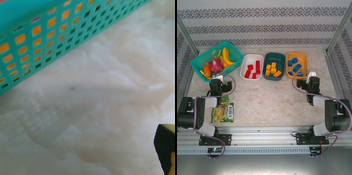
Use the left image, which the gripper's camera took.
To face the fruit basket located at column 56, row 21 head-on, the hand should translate 0.5 cm to the left and 4.7 cm up.
